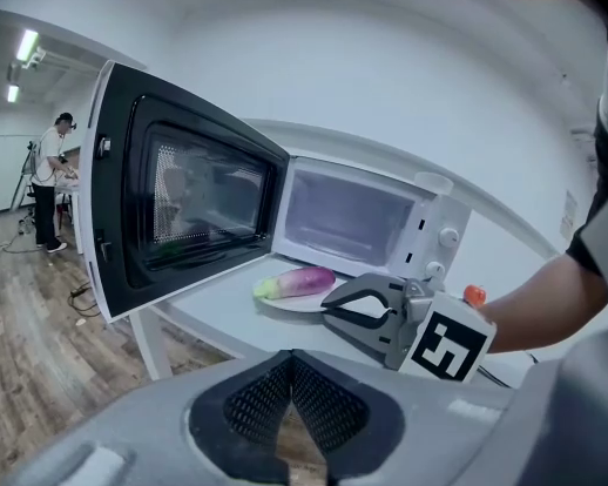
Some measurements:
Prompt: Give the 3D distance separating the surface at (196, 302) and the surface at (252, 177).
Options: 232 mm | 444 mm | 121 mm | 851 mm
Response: 232 mm

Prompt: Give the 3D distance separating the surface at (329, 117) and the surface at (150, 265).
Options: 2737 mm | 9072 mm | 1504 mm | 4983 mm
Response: 1504 mm

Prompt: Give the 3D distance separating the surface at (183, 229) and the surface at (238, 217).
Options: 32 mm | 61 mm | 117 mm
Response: 117 mm

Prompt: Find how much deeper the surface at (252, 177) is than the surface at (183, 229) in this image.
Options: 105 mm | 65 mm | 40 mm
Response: 105 mm

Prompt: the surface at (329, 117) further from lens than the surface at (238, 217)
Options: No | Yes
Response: Yes

